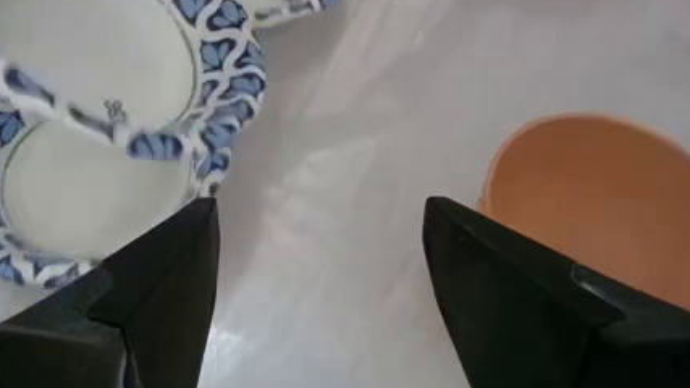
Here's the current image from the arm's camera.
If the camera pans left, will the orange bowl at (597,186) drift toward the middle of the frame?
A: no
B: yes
A
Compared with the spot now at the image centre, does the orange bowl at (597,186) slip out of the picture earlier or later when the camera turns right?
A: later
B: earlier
A
